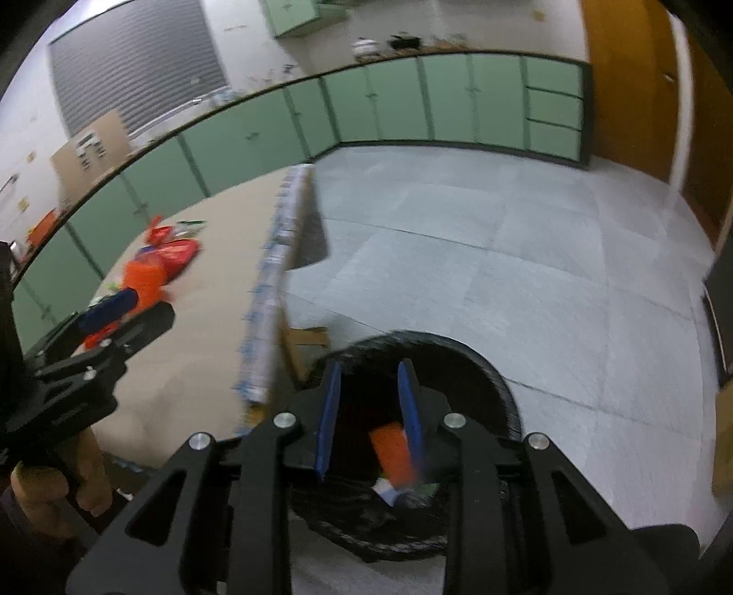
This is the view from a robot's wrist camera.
Operator: I need the actual distance from the orange wrapper at pixel column 390, row 452 to the grey floor at pixel column 504, row 252, not the on-screen one.
(A) 242.3 cm
(B) 115.5 cm
(C) 167.3 cm
(D) 79.7 cm
Robot: D
Operator: Is the orange wrapper at pixel column 390, row 452 less than 91 cm from the camera?
(A) No
(B) Yes
Robot: B
Operator: Which is closer: the black bin at pixel column 504, row 393, point column 216, row 288?
(A) the black bin at pixel column 504, row 393
(B) point column 216, row 288
Robot: B
Operator: the depth at the grey floor at pixel column 504, row 252?
(A) 19.8 cm
(B) 33.3 cm
(C) 93.8 cm
(D) 55.9 cm
Robot: C
Operator: Depth order question: does point column 382, row 143 come after point column 301, row 278 going away from the camera?
(A) No
(B) Yes
Robot: B
Operator: Camera distance of point column 356, row 105?
(A) 189.7 cm
(B) 277.2 cm
Robot: A
